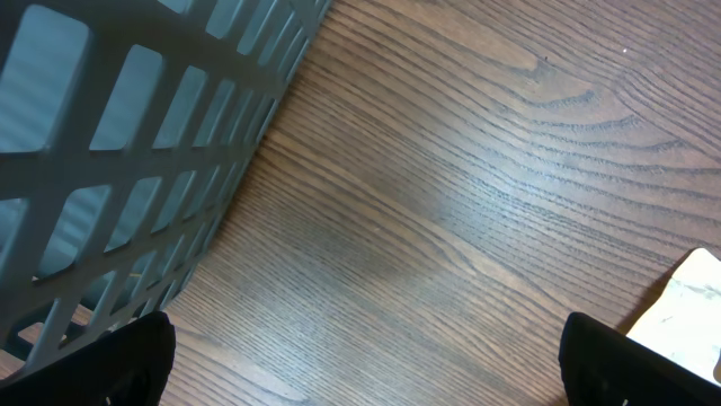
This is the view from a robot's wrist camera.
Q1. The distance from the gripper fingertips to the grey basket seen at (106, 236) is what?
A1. 3.2 inches.

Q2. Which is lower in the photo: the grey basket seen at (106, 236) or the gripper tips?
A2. The gripper tips.

